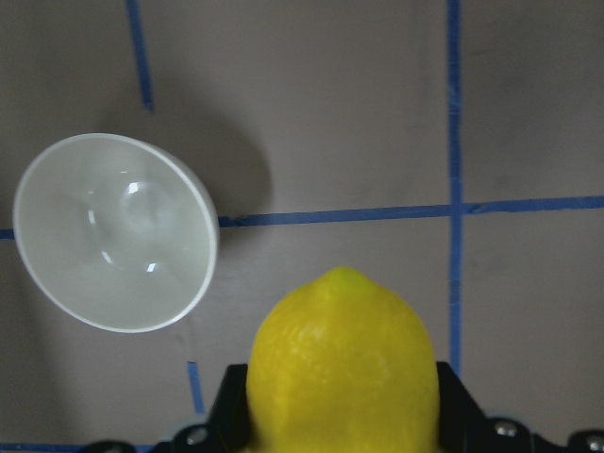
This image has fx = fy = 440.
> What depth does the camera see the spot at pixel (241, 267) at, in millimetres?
Approx. 395 millimetres.
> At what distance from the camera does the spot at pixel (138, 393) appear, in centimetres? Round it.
Approx. 44 centimetres.
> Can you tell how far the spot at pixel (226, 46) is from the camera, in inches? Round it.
Approx. 14 inches.
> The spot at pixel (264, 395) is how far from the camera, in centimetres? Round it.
Approx. 13 centimetres.
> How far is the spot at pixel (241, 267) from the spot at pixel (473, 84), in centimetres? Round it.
Approx. 24 centimetres.
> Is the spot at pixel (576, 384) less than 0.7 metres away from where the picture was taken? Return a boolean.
True
